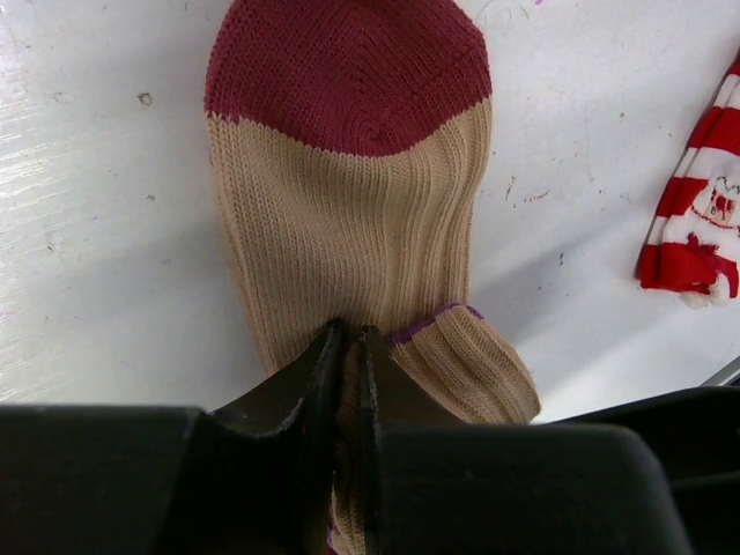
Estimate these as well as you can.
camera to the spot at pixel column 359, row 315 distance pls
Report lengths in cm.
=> 13.7 cm
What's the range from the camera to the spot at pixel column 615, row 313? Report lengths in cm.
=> 24.2 cm
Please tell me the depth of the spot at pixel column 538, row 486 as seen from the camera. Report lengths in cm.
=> 3.1 cm
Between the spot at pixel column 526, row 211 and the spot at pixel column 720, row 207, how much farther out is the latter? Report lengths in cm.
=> 5.8 cm
